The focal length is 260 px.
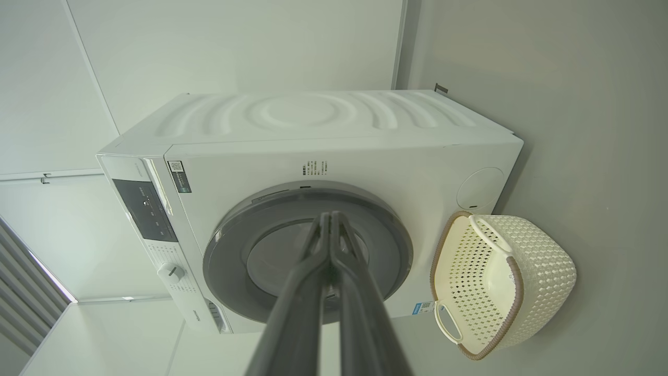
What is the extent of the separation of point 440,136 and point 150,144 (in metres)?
0.54

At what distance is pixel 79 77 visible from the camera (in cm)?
88.1

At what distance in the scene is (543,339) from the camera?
1.637 feet

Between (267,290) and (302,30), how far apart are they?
850 millimetres

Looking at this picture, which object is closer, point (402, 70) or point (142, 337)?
point (402, 70)

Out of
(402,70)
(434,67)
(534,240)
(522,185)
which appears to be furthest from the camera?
(402,70)

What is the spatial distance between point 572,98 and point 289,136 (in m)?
0.50

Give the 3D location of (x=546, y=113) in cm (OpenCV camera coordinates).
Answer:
(40.7, -13.8, 48.0)

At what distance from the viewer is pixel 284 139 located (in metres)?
0.47

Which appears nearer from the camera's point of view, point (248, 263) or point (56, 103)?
point (248, 263)

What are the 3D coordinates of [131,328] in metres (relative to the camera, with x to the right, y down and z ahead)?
(-1.062, 0.759, 1.323)

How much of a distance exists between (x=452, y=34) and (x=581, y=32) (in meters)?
0.42

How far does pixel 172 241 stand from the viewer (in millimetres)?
520

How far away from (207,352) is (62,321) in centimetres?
85.1

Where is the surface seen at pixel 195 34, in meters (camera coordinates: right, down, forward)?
(-0.470, -0.517, 0.871)

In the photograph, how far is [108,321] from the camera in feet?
4.41

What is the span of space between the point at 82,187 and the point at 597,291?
65.30 inches

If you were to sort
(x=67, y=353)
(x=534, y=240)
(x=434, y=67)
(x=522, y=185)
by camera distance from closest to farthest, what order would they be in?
(x=534, y=240) → (x=522, y=185) → (x=434, y=67) → (x=67, y=353)

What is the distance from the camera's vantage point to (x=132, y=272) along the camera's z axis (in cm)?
137.0

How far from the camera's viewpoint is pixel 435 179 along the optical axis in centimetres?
51.9

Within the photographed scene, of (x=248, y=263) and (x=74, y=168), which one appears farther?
(x=74, y=168)

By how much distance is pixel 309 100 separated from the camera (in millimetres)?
678

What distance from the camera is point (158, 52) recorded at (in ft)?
2.90
